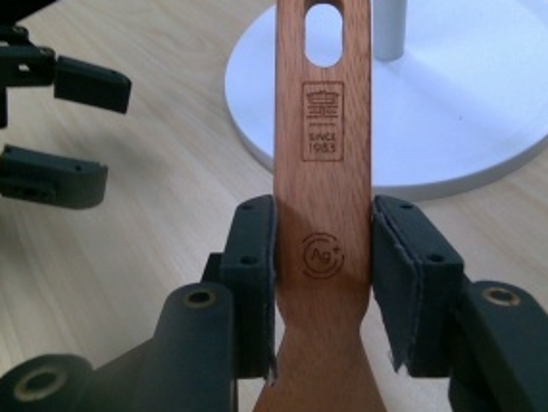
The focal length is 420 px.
Say whether the spot at 431,203 is located less than 500 millimeters from the camera that shot this. Return a boolean.
True
Say whether the spot at 333,29 is located less than 400 millimeters from the camera that shot this. Return a boolean.
True
Say whether the wooden spatula at 323,181 is located less than 200 millimeters from the camera that shot this. Return a boolean.
True
Say whether the spot at 477,181 is located less than 250 millimeters from the camera that shot this. Return a boolean.
True
Say whether the spot at 527,151 is located less than 400 millimeters from the camera that shot this. Return a boolean.
True
